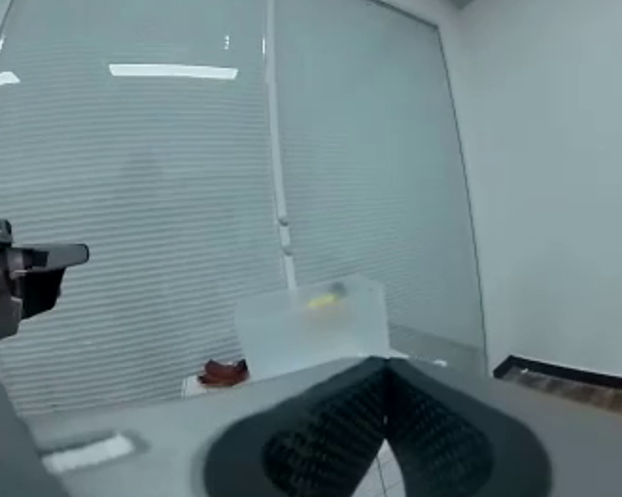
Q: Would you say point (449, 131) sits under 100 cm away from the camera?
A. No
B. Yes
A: A
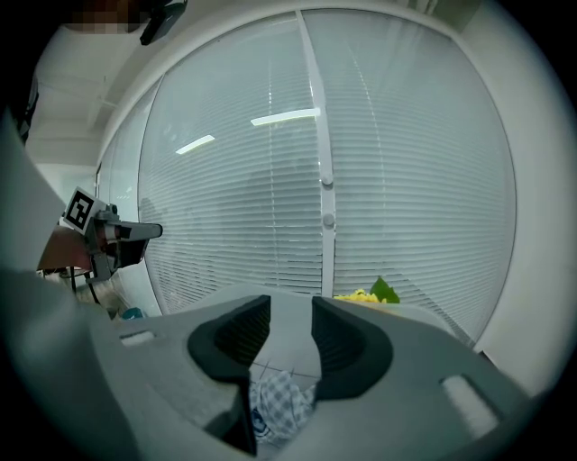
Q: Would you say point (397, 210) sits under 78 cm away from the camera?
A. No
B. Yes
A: B
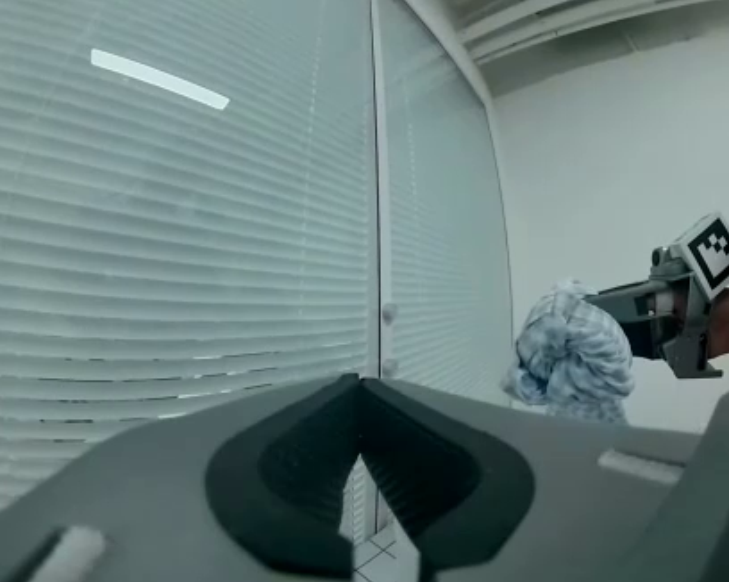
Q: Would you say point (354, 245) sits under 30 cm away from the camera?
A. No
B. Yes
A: A
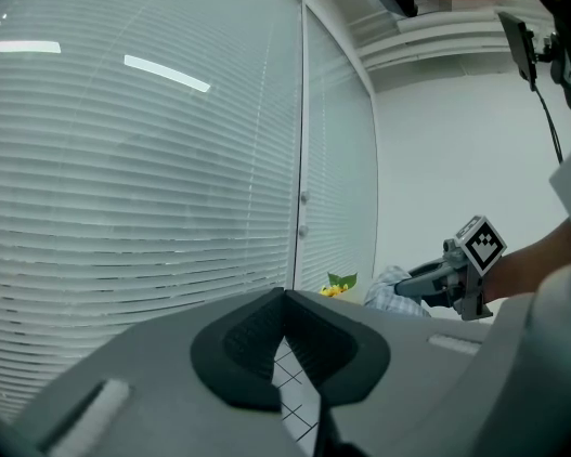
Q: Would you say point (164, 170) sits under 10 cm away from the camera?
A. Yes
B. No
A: B
